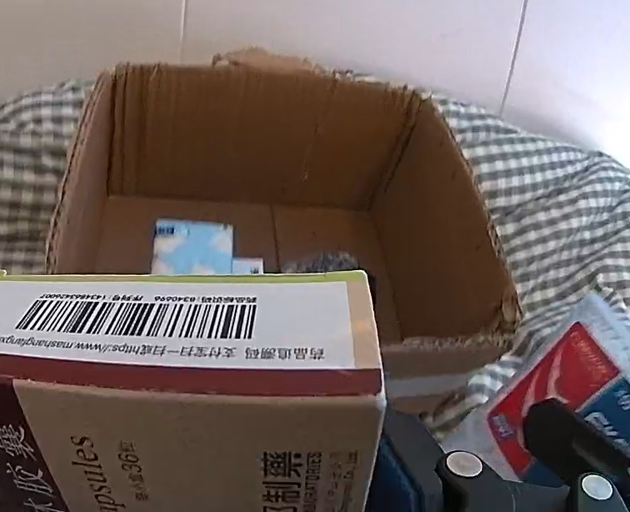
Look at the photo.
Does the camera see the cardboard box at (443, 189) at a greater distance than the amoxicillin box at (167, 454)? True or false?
True.
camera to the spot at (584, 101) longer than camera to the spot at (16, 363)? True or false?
True.
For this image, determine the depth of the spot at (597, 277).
The camera is 493 mm from the spot at (597, 277).
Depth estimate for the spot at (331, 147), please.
Around 443 mm.
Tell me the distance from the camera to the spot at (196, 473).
73 mm.
